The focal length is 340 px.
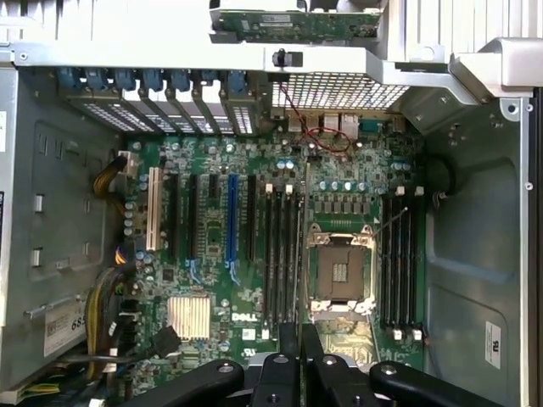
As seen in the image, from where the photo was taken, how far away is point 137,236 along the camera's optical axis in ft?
1.167

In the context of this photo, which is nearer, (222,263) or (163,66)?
(163,66)

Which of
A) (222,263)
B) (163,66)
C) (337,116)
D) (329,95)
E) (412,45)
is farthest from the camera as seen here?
(412,45)

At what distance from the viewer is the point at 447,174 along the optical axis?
0.316 metres

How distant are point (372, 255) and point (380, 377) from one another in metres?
0.279

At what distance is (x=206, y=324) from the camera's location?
1.140ft

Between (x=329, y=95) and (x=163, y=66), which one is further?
(x=329, y=95)

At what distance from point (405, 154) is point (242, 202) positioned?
0.185m

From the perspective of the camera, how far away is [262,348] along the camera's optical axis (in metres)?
0.355

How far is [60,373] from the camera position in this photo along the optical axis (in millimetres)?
297

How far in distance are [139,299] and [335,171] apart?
251mm

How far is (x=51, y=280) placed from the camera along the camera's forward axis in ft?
0.826

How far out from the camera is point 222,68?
0.211 metres

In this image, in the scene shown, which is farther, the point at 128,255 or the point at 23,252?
the point at 128,255

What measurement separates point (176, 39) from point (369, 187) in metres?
0.278

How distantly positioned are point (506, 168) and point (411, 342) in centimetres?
21.5

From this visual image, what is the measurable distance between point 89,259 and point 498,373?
34.6 cm

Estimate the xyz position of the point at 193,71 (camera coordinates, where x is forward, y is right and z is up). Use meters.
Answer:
(0.245, -0.057, 0.100)

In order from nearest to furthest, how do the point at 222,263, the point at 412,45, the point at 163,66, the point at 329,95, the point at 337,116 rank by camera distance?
1. the point at 163,66
2. the point at 329,95
3. the point at 337,116
4. the point at 222,263
5. the point at 412,45

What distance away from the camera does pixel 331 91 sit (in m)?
0.285

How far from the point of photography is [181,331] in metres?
0.345

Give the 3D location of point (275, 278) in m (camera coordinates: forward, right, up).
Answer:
(0.355, 0.005, -0.075)

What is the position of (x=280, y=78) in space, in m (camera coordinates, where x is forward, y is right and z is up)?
(0.229, 0.007, 0.089)
